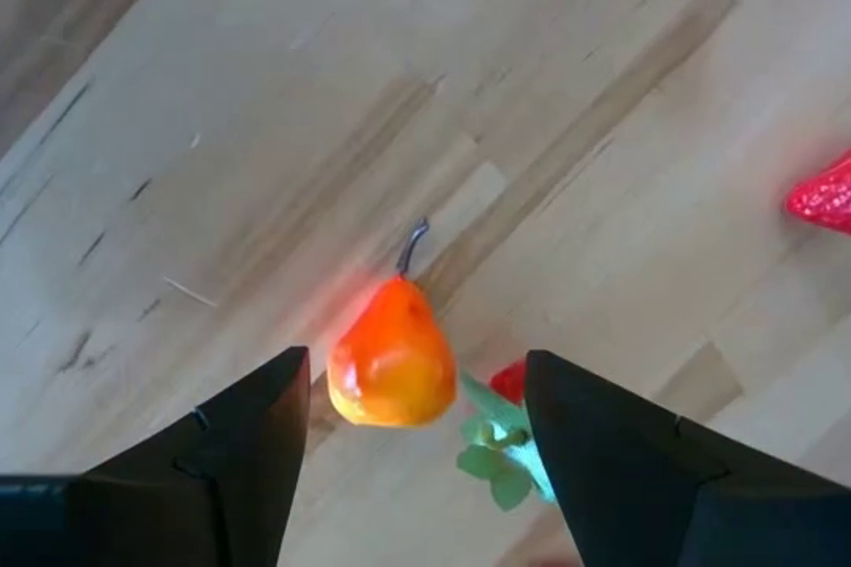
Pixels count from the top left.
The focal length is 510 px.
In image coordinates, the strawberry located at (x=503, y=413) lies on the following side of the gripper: right.
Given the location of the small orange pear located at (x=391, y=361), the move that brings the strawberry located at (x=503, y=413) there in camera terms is 1.3 in left, 0.7 in up and 1.2 in back.
